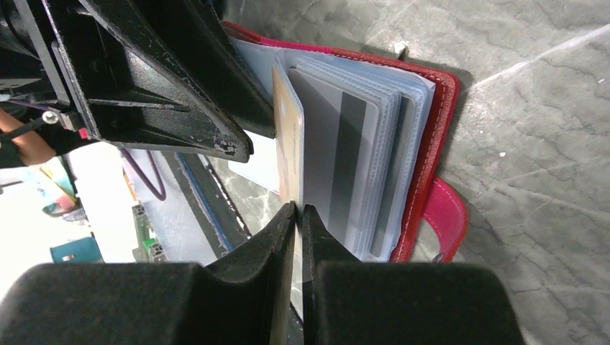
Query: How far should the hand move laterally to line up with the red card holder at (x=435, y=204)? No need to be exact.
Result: 6 centimeters right
